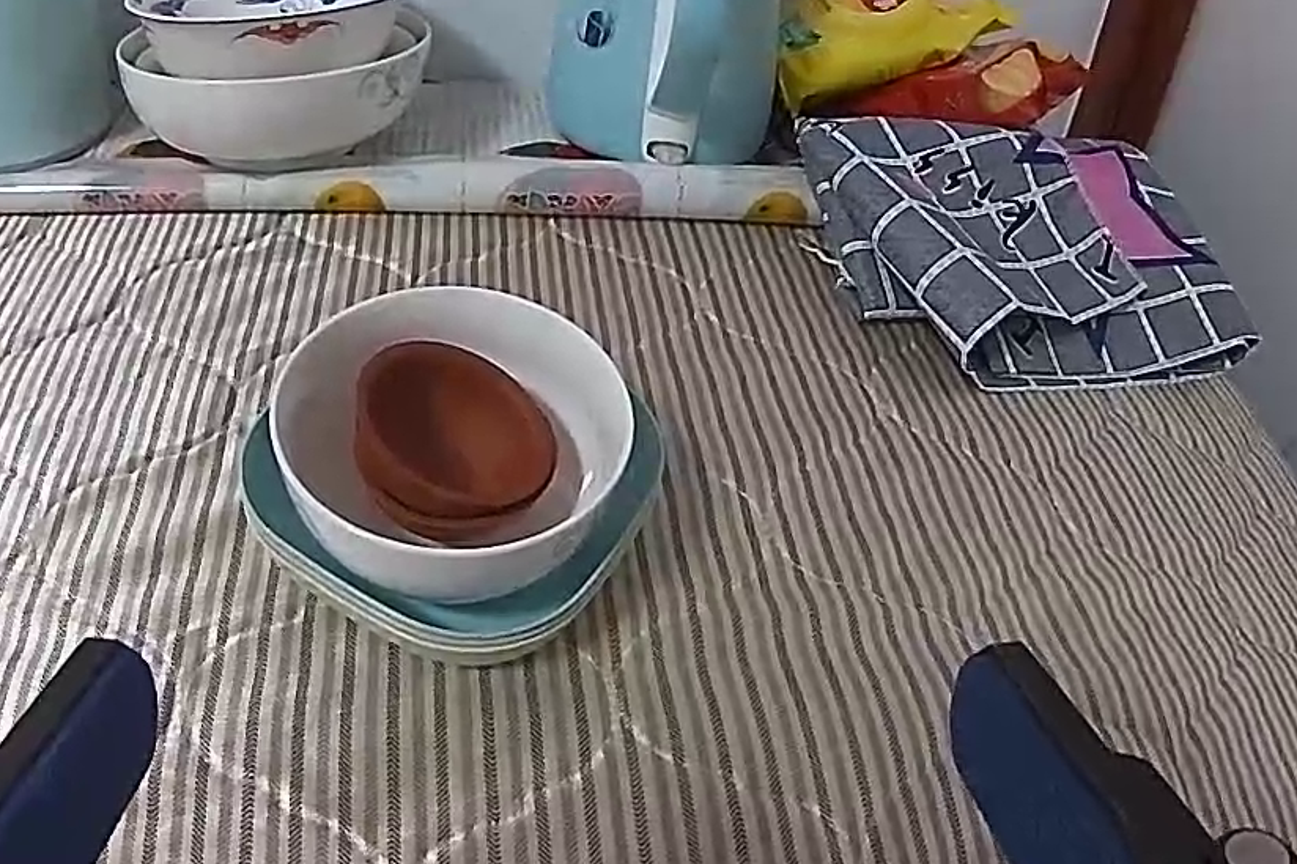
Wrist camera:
how far and which way, in camera directions (left/right, up/down, forward/back), is the light blue plate at (521, 619) from the brown bowl at (452, 443)? [millimeters] Use signs: + is right and down and forward. Format: JSON
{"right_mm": 25, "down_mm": 55, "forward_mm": -29}

On the screen, which way vertically is the white bowl at (565, 370) from the light blue plate at (521, 619)? Up or down? Format: JSON
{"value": "up"}

Robot gripper fingers open to 80 millimeters: is the white bowl at (565, 370) narrow enough to fit between them? Format: JSON
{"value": false}

